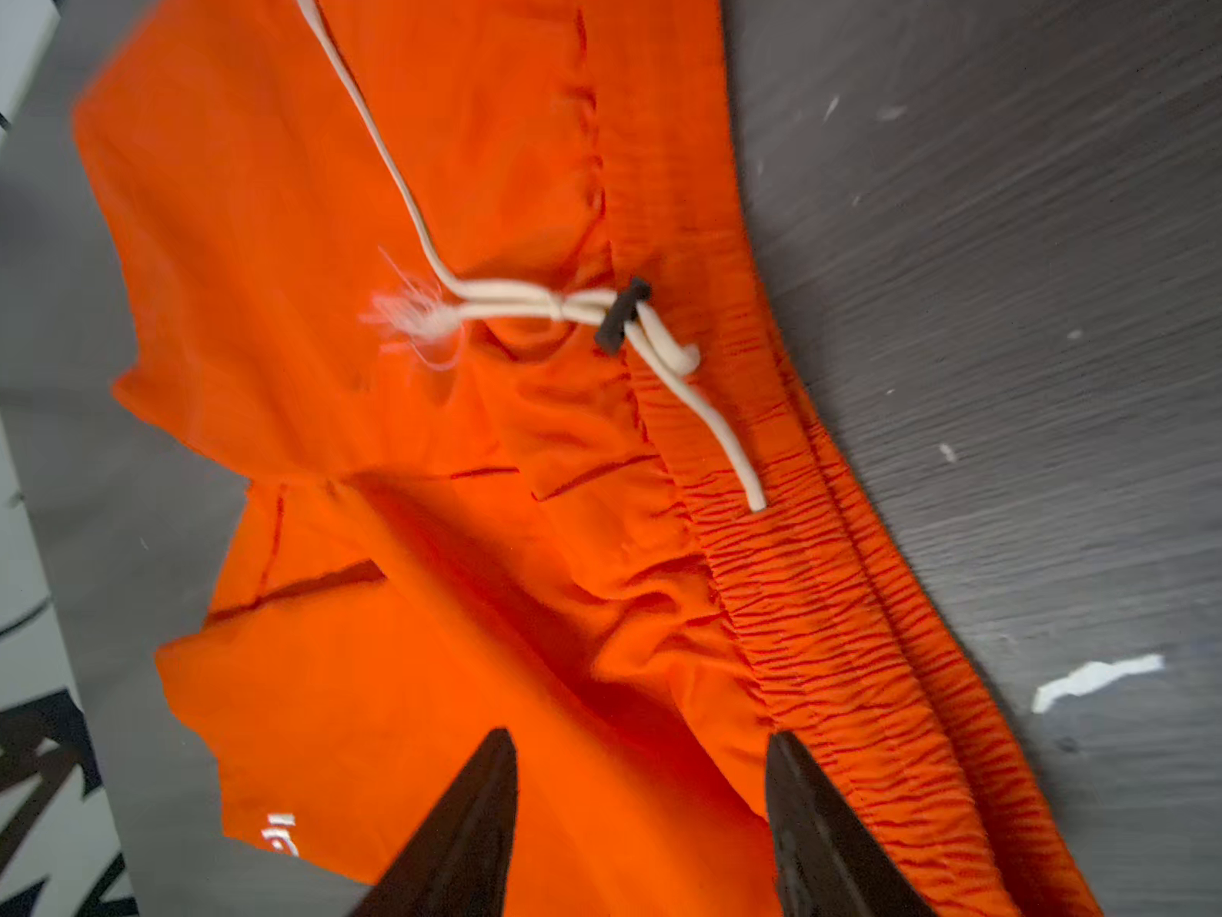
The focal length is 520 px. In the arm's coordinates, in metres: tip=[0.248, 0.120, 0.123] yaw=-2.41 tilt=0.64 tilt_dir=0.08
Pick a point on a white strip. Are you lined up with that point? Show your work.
White strip: pixel (1096, 674)
Spot straight below the gripper: (772, 599)
Offset right in the image ~ 0.088 m
Offset up in the image ~ -0.013 m
Image right, in the arm's axes = (cos(yaw), sin(yaw)) = (cos(-2.41), sin(-2.41)) = (-0.744, -0.668)
Image up, in the arm's axes = (-sin(yaw), cos(yaw)) = (0.668, -0.744)
Move = offset right * image right + offset up * image up = 0.088 * (-0.744, -0.668) + (-0.013) * (0.668, -0.744) = (-0.074, -0.049) m
Goal = tip + move = (0.248, 0.120) + (-0.074, -0.049) = (0.174, 0.071) m
Distance to move = sqrt((-0.074)**2 + (-0.049)**2) = 0.089 m
Lined up (within 0.02 m)? 0.089 >= 0.02, so no
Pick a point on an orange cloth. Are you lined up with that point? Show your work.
Orange cloth: pixel (506, 553)
Spot straight below the gripper: (772, 599)
Offset right in the image ~ -0.122 m
Offset up in the image ~ -0.003 m
Image right, in the arm's axes = (cos(yaw), sin(yaw)) = (cos(-2.41), sin(-2.41)) = (-0.744, -0.668)
Image up, in the arm's axes = (-sin(yaw), cos(yaw)) = (0.668, -0.744)
Move = offset right * image right + offset up * image up = -0.122 * (-0.744, -0.668) + (-0.003) * (0.668, -0.744) = (0.089, 0.084) m
Goal = tip + move = (0.248, 0.120) + (0.089, 0.084) = (0.337, 0.204) m
Distance to move = sqrt(0.089**2 + 0.084**2) = 0.122 m
Lined up (within 0.02 m)? 0.122 >= 0.02, so no
